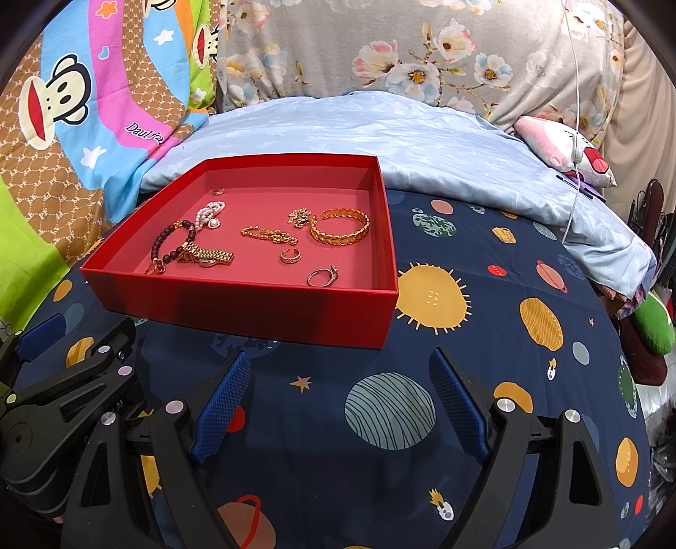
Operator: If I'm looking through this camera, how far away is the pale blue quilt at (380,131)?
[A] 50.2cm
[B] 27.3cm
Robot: A
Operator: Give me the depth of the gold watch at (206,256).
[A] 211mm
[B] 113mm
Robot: A
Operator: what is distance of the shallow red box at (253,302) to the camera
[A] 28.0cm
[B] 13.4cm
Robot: B
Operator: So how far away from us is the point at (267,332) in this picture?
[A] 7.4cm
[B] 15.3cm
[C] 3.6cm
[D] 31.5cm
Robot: B
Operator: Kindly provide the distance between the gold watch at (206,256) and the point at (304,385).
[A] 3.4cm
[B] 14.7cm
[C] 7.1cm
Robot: B
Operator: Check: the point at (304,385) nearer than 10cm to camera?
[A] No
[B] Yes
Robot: A
